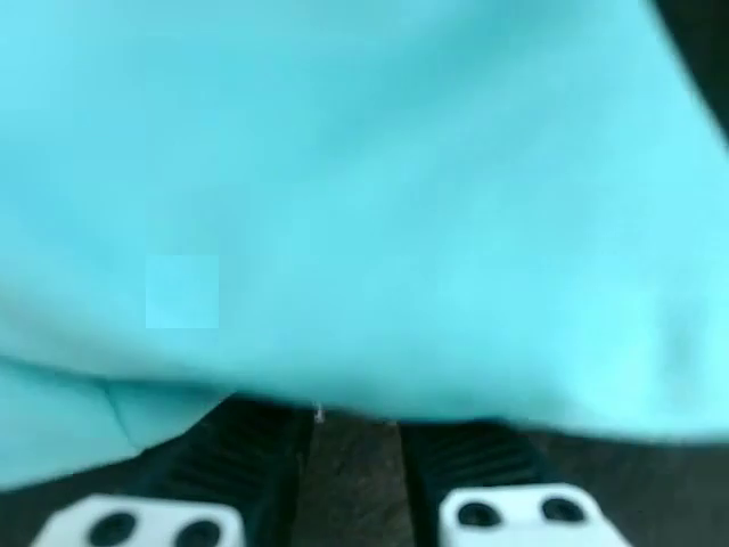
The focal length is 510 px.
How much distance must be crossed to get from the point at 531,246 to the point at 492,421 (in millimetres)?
39

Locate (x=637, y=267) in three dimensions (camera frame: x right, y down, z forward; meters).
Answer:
(0.057, -0.002, 0.115)

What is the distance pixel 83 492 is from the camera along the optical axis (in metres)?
0.125

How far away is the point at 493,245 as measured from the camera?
0.112 metres

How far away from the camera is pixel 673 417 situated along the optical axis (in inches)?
4.78

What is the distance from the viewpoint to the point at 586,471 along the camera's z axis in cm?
12.7

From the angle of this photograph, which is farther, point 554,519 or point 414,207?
point 414,207

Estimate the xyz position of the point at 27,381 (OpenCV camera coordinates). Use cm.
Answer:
(-7.7, 2.3, 11.2)

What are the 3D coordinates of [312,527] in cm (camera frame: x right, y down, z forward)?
(-1.8, 6.6, 13.4)

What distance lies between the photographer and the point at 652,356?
11.8cm

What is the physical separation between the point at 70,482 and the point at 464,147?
122mm

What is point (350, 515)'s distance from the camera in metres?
0.132

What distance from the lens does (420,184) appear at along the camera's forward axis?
11.1cm

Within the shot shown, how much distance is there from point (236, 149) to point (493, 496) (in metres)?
0.081

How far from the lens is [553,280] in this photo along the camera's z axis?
114mm

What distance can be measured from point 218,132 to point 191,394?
58 mm

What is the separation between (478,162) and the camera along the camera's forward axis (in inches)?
4.37

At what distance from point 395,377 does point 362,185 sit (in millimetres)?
42

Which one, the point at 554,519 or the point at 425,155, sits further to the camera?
the point at 425,155

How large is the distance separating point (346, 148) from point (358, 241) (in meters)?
0.020

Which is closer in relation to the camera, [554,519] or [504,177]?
[554,519]
